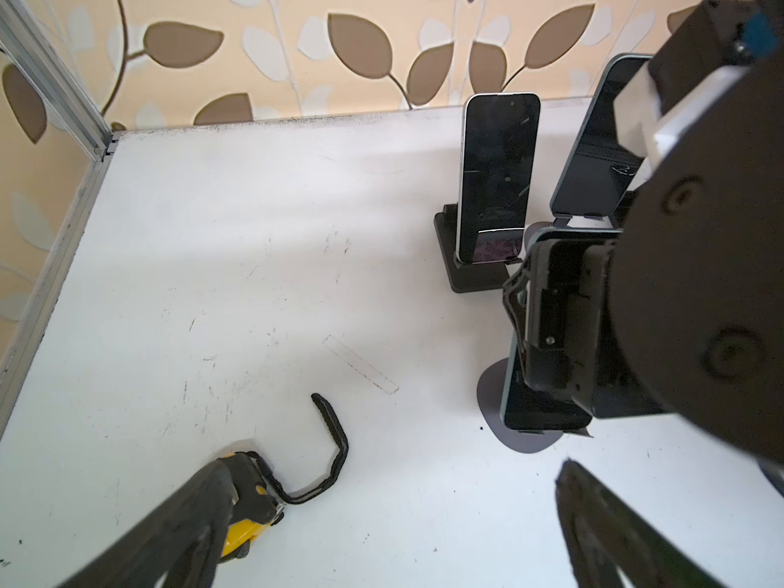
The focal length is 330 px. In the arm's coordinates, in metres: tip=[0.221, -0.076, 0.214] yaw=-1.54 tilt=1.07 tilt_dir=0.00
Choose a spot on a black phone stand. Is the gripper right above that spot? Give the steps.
Black phone stand: at (470, 276)
Going straight down, the gripper lands at: (378, 518)
Offset right in the picture ≈ 0.102 m
Offset up in the picture ≈ 0.220 m
Picture right, in the arm's axes = (cos(yaw), sin(yaw)) = (cos(-1.54), sin(-1.54)) = (0.031, -1.000)
Picture up, in the arm's axes = (-sin(yaw), cos(yaw)) = (1.000, 0.031)
Move = offset right × picture right + offset up × picture up = 0.102 × (0.031, -1.000) + 0.220 × (1.000, 0.031) = (0.223, -0.095) m
Target = tip + move = (0.221, -0.076) + (0.223, -0.095) = (0.444, -0.171) m
Distance to move = √(0.223² + (-0.095)²) = 0.242 m
Lined up (within 0.02 m)? 0.242 ≥ 0.02, so no
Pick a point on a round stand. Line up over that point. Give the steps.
Round stand: at (489, 388)
Going straight down, the gripper lands at: (378, 518)
Offset right in the picture ≈ 0.107 m
Offset up in the picture ≈ 0.099 m
Picture right, in the arm's axes = (cos(yaw), sin(yaw)) = (cos(-1.54), sin(-1.54)) = (0.031, -1.000)
Picture up, in the arm's axes = (-sin(yaw), cos(yaw)) = (1.000, 0.031)
Move = offset right × picture right + offset up × picture up = 0.107 × (0.031, -1.000) + 0.099 × (1.000, 0.031) = (0.102, -0.104) m
Target = tip + move = (0.221, -0.076) + (0.102, -0.104) = (0.323, -0.180) m
Distance to move = √(0.102² + (-0.104)²) = 0.146 m
Lined up before the move (within 0.02 m)? 0.146 ≥ 0.02, so no
